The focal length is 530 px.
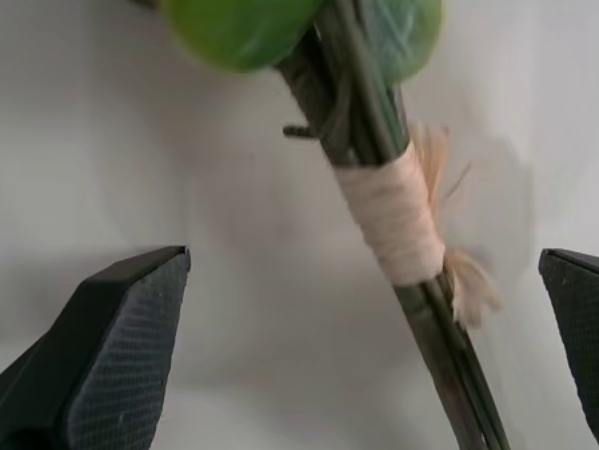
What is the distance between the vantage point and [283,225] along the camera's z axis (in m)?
0.110

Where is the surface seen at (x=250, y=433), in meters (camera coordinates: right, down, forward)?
(-0.011, 0.047, 0.120)

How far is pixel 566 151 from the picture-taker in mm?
113

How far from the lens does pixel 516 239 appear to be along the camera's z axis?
0.374 ft

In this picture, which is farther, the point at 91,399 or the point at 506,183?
the point at 506,183

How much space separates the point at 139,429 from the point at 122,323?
17 mm

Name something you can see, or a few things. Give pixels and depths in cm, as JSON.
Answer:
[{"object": "twine wrap", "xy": [399, 216], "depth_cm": 8.4}]

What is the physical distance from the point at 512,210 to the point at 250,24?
74 mm

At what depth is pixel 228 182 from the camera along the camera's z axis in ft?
0.356

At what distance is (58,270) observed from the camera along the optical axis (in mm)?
113

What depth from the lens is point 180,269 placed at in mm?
98

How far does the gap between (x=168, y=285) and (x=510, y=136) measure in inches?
3.04

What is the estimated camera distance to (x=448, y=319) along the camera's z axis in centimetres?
8.9

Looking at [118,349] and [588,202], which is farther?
[588,202]

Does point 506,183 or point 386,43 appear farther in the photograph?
point 506,183

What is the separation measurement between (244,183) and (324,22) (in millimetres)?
45

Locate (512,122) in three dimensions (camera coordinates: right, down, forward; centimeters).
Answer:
(4.7, -2.2, 11.2)

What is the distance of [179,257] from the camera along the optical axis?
0.319 ft
